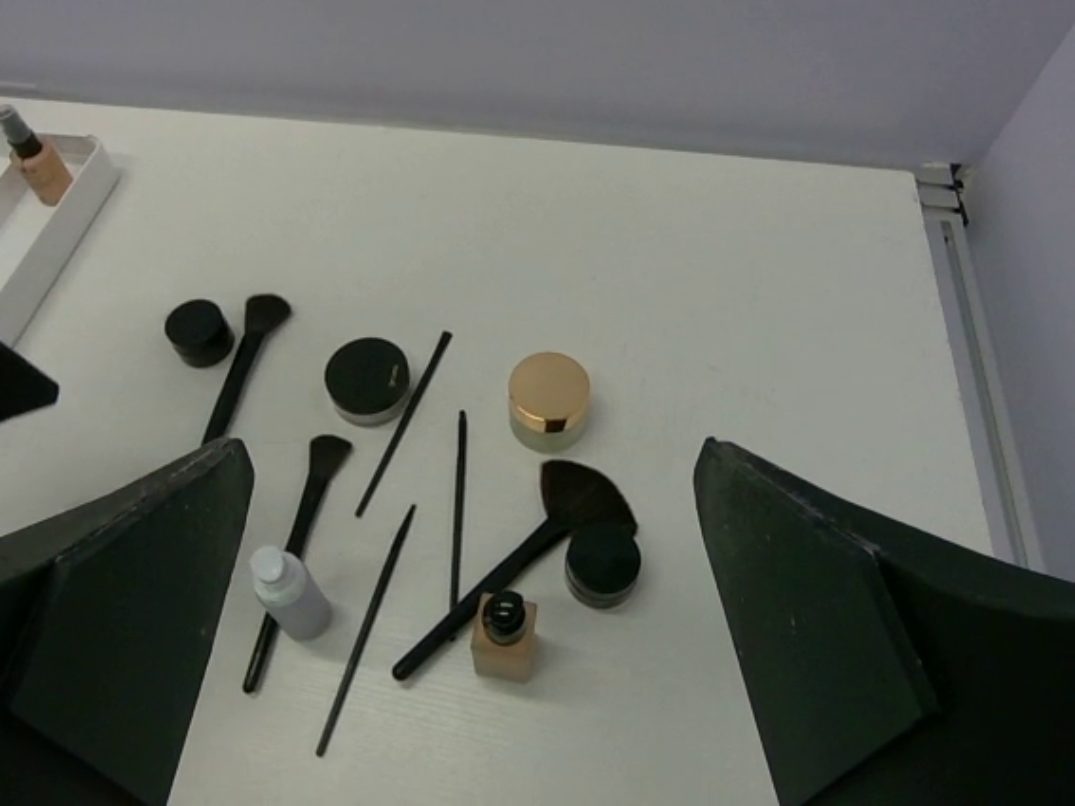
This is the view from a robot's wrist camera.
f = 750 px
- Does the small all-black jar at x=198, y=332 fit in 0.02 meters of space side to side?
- no
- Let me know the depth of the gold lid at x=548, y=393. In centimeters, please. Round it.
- 50 centimeters
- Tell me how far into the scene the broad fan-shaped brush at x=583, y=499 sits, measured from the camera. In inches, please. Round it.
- 20 inches
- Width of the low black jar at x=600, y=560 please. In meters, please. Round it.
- 0.04 meters
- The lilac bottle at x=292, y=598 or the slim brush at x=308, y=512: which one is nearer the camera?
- the lilac bottle
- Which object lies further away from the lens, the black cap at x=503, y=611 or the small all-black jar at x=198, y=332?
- the small all-black jar
